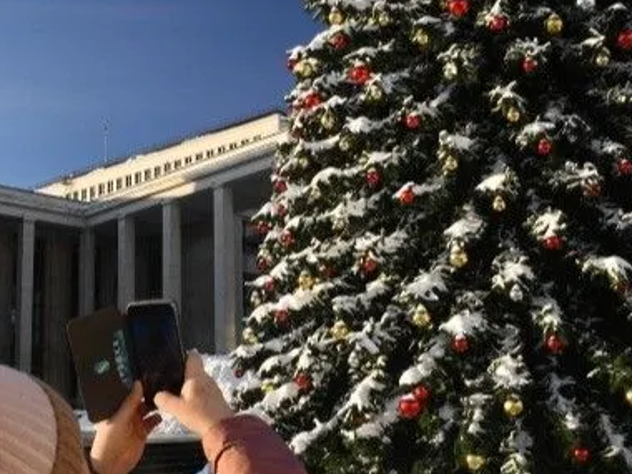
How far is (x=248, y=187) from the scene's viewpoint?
34371 millimetres

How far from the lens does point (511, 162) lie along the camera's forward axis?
867 centimetres

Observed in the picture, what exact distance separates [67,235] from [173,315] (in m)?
44.1

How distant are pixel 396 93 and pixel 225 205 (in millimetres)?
24851

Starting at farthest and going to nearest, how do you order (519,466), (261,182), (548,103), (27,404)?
(261,182)
(548,103)
(519,466)
(27,404)

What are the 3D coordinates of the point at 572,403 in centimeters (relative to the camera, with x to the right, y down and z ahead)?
(228, 148, 768)

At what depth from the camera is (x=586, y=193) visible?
7863 mm

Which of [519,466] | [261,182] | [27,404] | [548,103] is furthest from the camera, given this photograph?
[261,182]

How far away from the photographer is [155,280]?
43.1m

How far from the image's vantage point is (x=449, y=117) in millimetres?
8824

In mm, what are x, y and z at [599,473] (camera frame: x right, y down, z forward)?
(2448, 2044, 7436)

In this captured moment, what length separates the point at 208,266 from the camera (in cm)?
4056

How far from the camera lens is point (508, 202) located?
8.16 meters

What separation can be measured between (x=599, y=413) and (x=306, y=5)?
19.2ft

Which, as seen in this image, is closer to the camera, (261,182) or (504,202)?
(504,202)

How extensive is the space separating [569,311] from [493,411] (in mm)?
1367

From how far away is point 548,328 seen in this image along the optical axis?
757 cm

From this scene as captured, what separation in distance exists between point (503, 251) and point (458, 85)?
6.16 feet

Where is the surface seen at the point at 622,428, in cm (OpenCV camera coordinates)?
(271, 170, 764)

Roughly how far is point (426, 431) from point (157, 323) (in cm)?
653

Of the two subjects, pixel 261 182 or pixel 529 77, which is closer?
pixel 529 77

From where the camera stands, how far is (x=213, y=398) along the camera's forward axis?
163 cm
